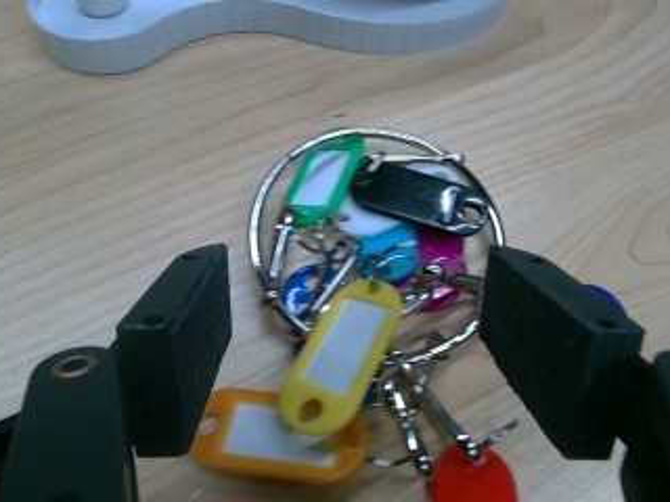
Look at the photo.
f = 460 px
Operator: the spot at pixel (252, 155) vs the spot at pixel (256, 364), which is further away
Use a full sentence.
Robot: Between the spot at pixel (252, 155) and the spot at pixel (256, 364), the object deeper in the scene is the spot at pixel (252, 155).
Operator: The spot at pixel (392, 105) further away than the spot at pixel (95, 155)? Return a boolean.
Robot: true
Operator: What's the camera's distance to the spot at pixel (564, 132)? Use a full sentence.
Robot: Seen from the camera, the spot at pixel (564, 132) lies at a depth of 20.0 cm.
